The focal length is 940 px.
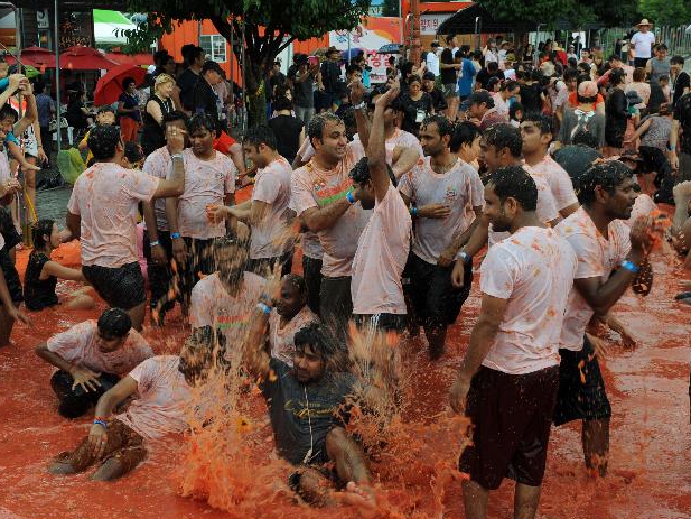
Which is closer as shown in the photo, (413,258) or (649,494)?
(649,494)

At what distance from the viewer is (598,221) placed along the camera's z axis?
4.85 metres

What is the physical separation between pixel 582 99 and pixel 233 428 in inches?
347

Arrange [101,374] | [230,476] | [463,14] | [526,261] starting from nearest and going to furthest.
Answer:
[526,261] < [230,476] < [101,374] < [463,14]

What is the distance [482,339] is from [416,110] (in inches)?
352

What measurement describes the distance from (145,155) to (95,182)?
13.8 ft

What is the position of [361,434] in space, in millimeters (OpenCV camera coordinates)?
(88, 992, 5387)

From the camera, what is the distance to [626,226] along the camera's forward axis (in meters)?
5.19

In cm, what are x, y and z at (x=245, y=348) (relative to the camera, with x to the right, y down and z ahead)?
(-68, 61, 646)

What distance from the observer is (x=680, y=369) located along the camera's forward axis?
7.48 m

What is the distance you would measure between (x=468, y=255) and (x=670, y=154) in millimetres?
7637

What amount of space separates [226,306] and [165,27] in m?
7.25

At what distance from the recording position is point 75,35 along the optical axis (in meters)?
25.5

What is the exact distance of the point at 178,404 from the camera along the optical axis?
602 centimetres

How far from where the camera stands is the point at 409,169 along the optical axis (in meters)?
7.22

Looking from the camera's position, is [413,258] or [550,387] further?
[413,258]

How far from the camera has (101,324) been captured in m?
6.16

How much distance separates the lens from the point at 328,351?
17.7 feet

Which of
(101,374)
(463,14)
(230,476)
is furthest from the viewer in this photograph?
(463,14)

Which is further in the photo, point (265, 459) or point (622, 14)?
point (622, 14)

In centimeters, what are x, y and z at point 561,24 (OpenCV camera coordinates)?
(794, -864, 3470)

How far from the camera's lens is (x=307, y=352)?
5267mm

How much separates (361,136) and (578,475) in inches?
107
